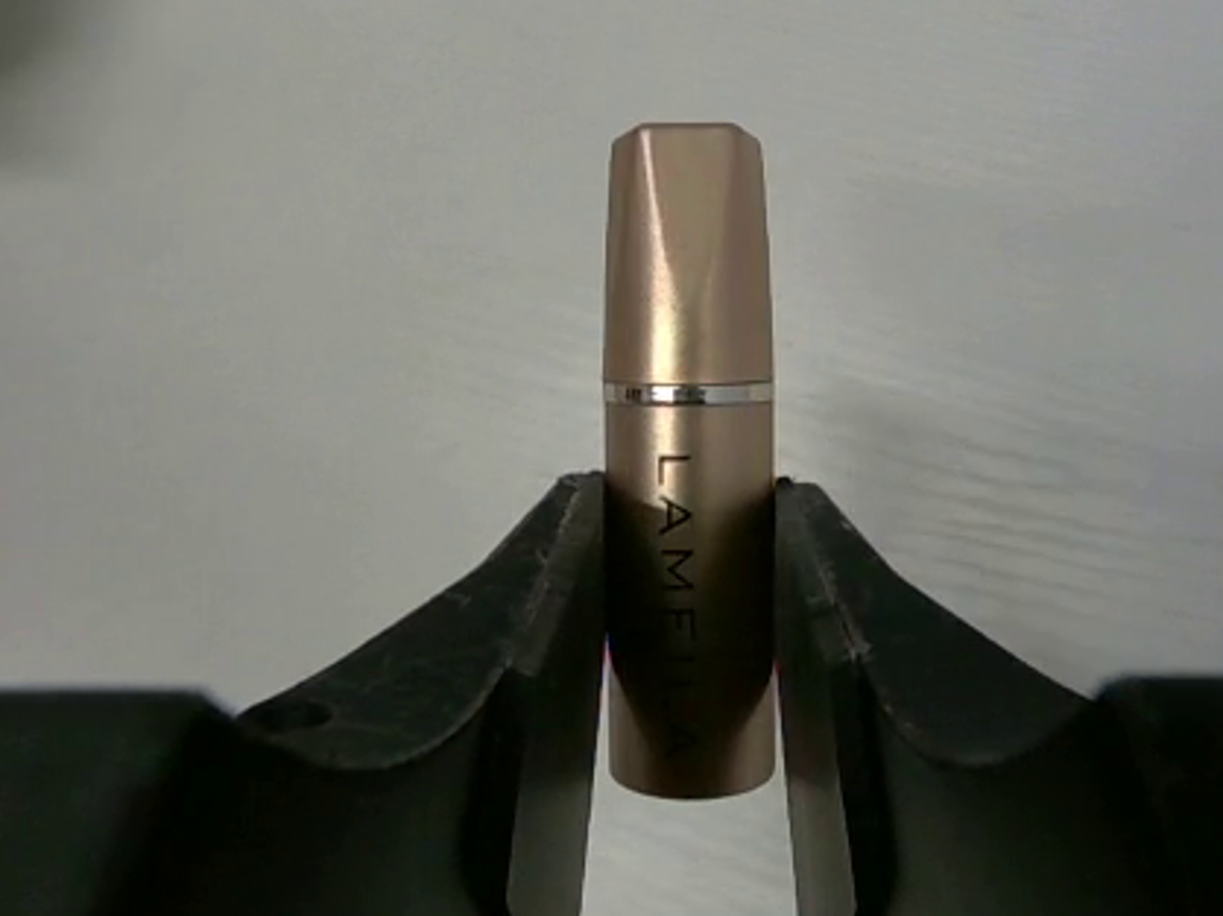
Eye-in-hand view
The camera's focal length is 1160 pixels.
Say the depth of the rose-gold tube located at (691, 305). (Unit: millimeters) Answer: In this image, the depth of the rose-gold tube located at (691, 305) is roughly 136 millimeters.
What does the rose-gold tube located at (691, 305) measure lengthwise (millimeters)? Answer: Along its longest axis, the rose-gold tube located at (691, 305) measures 79 millimeters.
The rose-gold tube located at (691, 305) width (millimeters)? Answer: The span of the rose-gold tube located at (691, 305) from edge to edge is 20 millimeters.
